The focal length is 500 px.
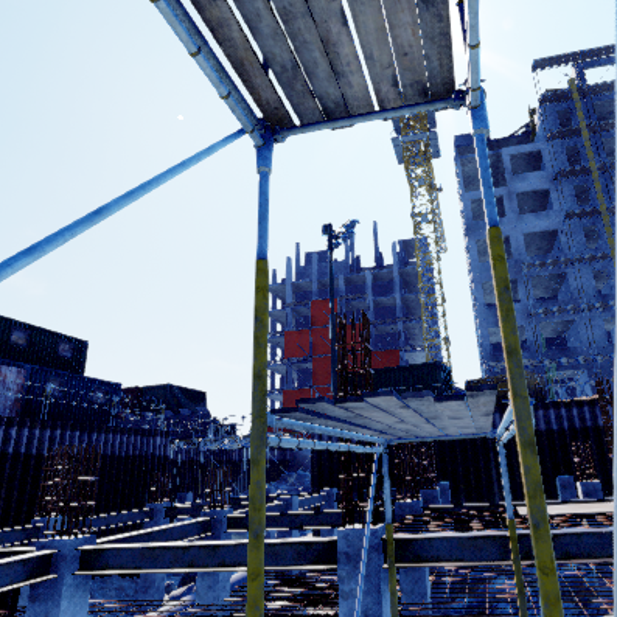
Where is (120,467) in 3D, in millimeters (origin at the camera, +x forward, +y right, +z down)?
(24475, -8393, 7189)

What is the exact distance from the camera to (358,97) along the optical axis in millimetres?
3253

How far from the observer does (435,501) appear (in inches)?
632

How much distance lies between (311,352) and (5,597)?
56659 mm

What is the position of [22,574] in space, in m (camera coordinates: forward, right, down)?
(8.17, -4.14, 3.90)

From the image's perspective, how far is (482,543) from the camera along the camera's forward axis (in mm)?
6842

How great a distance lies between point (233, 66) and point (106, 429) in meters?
23.6

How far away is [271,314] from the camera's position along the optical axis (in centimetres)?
7519

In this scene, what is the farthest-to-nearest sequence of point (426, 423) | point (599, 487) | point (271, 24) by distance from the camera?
point (599, 487) → point (426, 423) → point (271, 24)

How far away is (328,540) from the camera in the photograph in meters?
7.42

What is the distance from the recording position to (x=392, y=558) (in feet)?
20.3

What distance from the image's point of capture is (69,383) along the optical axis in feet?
83.5

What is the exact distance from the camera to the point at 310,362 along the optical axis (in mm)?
69848

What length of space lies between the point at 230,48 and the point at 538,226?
4287 cm

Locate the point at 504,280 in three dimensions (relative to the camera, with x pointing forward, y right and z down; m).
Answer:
(2.74, 1.13, -0.16)

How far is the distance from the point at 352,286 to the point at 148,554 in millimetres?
67580

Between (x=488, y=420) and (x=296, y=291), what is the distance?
240 feet

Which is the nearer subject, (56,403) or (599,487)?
(599,487)

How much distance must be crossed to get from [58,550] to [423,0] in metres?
9.29

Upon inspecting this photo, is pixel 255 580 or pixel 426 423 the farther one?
pixel 426 423

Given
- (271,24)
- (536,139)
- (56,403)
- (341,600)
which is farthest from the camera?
(536,139)

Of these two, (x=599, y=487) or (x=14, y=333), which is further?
(x=14, y=333)

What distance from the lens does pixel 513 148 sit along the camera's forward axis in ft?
141
